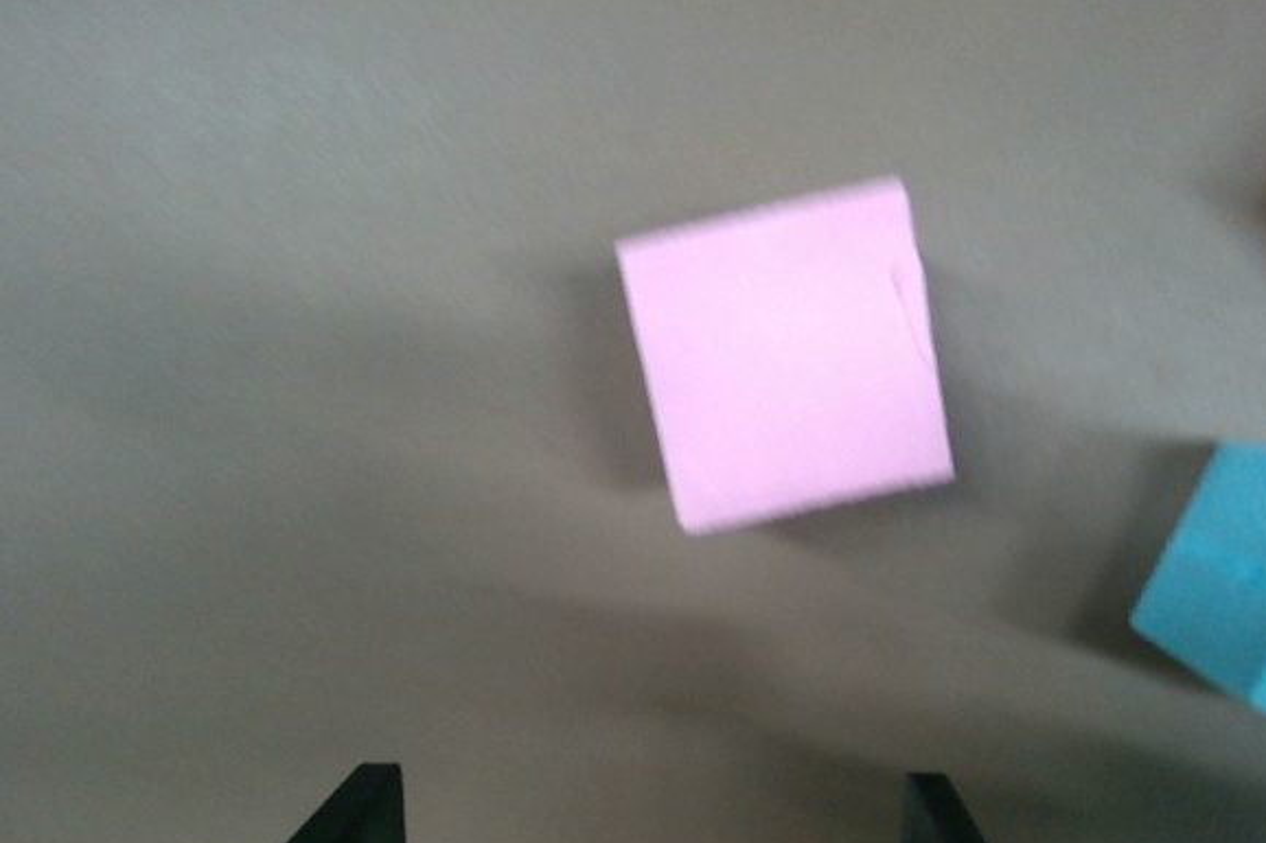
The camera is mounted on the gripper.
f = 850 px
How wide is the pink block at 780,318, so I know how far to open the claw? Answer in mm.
60

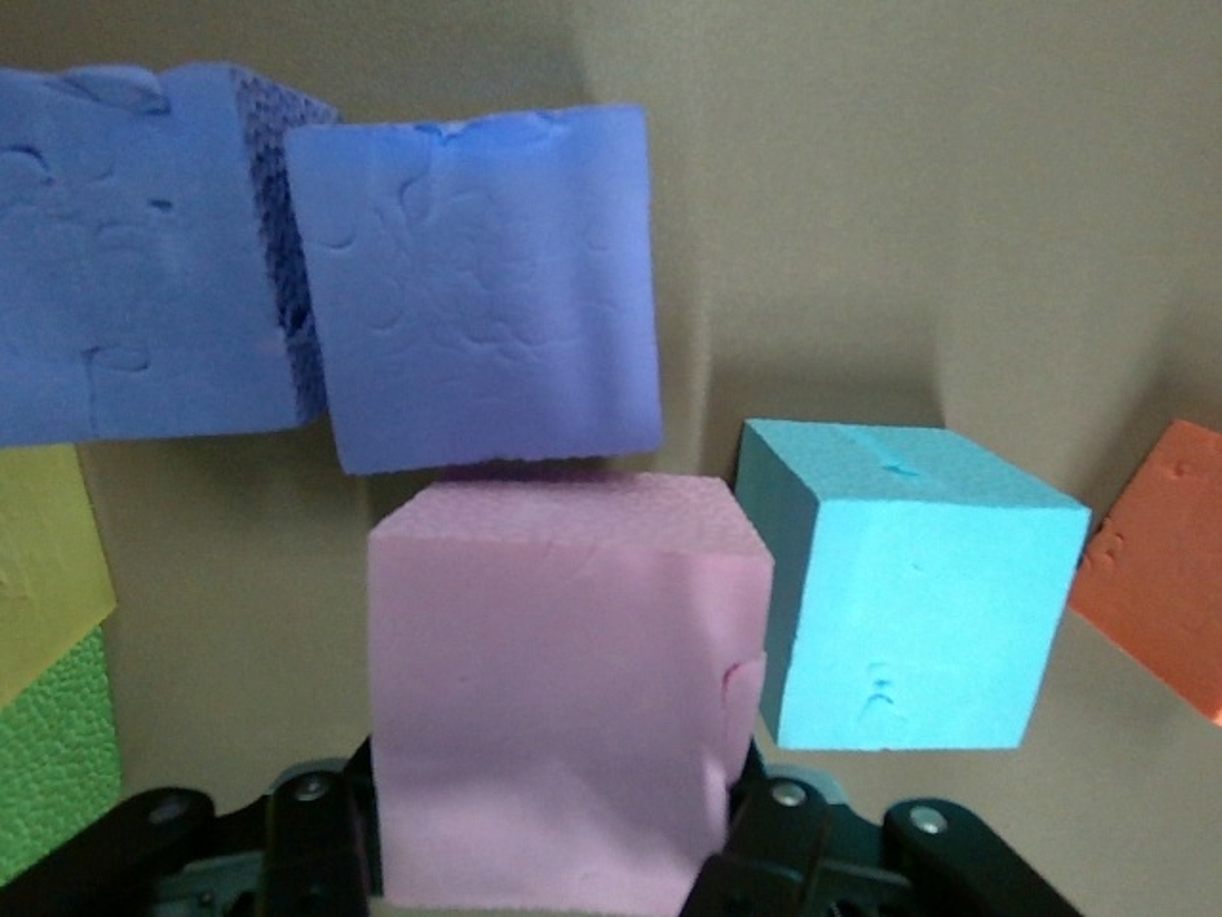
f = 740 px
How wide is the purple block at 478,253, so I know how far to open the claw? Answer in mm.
57

